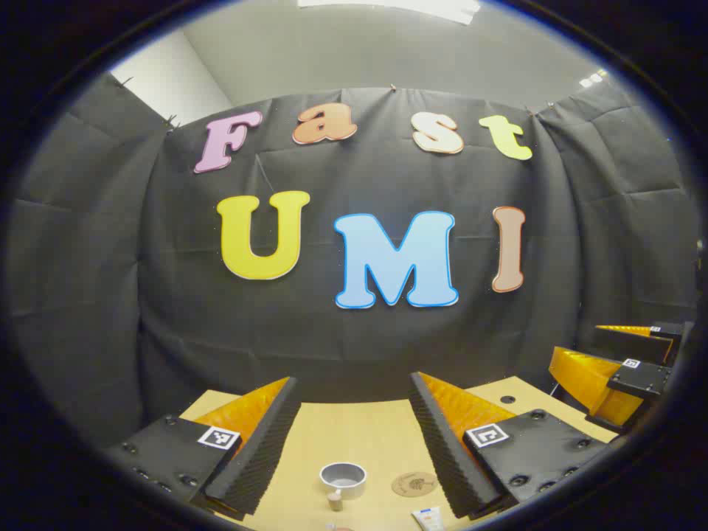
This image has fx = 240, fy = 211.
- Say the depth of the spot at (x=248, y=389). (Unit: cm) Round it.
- Roughly 74 cm.
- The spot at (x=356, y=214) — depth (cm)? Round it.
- Roughly 79 cm.
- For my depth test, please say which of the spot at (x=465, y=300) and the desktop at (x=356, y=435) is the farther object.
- The spot at (x=465, y=300).
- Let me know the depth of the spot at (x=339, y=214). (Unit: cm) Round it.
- Roughly 79 cm.
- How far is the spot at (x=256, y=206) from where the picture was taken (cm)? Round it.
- Roughly 79 cm.
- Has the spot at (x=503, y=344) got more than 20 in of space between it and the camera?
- Yes.
